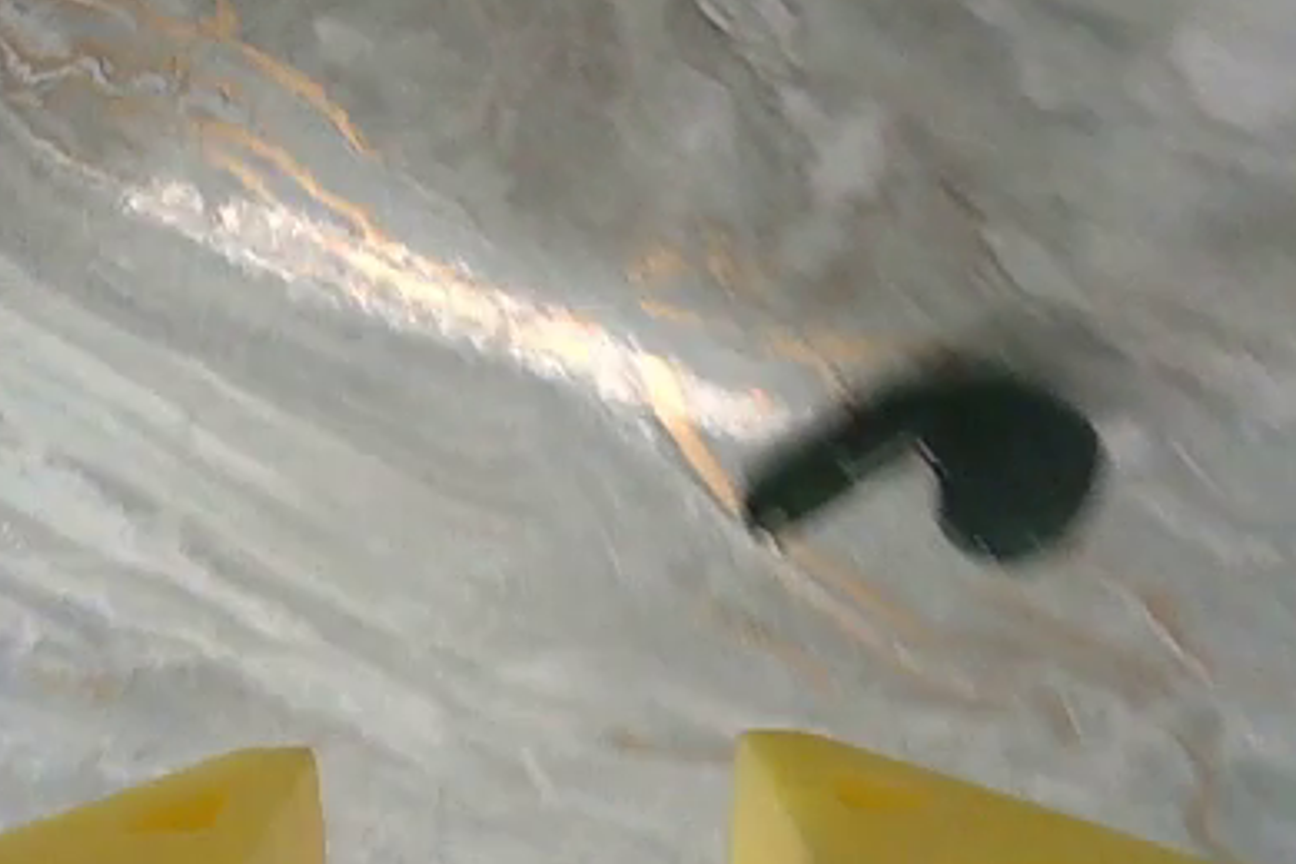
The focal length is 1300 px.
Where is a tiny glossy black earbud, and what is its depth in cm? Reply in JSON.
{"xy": [1008, 443], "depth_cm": 11.6}
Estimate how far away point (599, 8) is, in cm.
10.9
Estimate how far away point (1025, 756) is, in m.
0.137
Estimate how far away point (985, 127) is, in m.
0.107
